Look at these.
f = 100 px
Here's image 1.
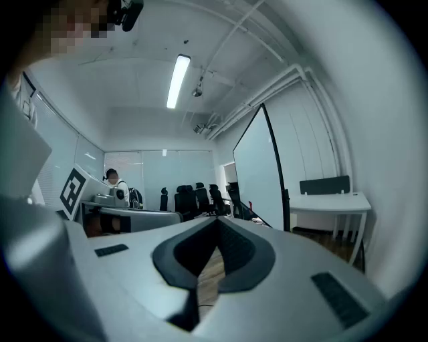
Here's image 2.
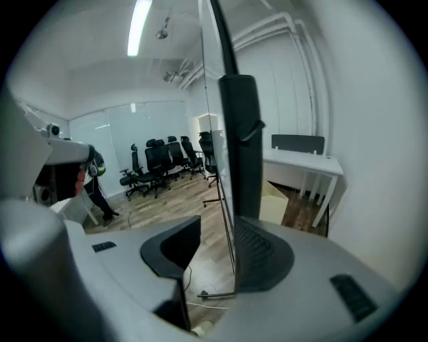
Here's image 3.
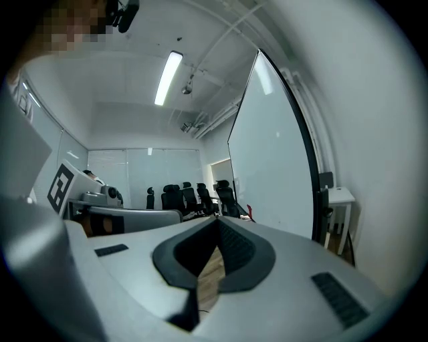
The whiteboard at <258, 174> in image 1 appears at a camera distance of 3ft.
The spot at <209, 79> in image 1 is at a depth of 7ft.
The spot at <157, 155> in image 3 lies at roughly 9ft from the camera.
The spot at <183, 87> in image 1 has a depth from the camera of 7ft.
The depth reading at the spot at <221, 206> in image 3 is 7ft.
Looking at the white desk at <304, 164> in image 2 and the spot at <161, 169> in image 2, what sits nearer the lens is the white desk at <304, 164> in image 2.
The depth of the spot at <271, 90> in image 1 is 5ft.
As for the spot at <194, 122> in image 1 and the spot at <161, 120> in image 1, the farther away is the spot at <194, 122> in image 1.
